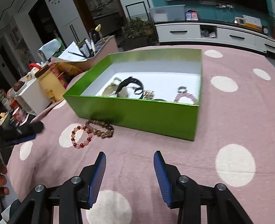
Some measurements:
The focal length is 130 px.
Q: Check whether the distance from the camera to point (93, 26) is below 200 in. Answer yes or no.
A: Yes.
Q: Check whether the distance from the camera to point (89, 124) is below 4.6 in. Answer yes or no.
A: No.
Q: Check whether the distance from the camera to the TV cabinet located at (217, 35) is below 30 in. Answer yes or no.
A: No.
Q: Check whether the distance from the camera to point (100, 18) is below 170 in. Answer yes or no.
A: Yes.
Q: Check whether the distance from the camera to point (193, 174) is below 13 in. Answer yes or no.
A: Yes.
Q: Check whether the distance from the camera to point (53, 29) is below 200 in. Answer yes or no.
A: Yes.
